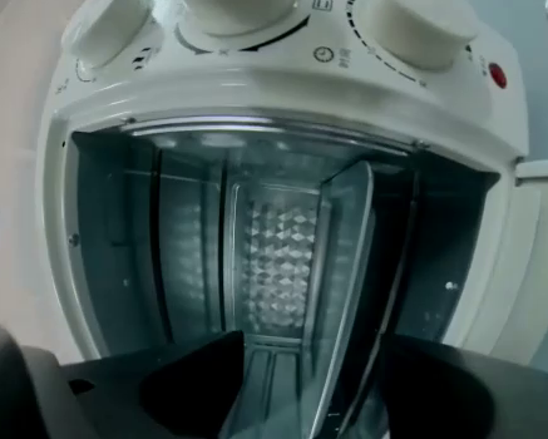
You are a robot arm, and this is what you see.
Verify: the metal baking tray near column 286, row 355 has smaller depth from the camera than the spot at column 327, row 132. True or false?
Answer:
false
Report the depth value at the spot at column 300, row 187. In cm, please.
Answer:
Its depth is about 29 centimeters.
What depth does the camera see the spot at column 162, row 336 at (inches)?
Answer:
6 inches, roughly.
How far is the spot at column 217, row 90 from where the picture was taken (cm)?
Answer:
Its depth is about 6 centimeters.
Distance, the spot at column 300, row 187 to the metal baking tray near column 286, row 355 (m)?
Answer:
Roughly 0.30 meters.
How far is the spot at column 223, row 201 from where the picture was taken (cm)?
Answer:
Roughly 28 centimeters.
